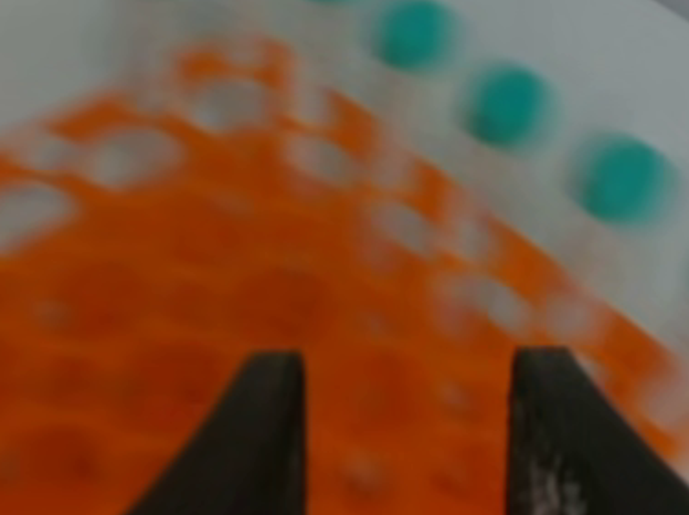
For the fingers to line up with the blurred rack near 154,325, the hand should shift 2.6 inches to the left.
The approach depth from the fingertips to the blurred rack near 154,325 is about 6.9 inches.
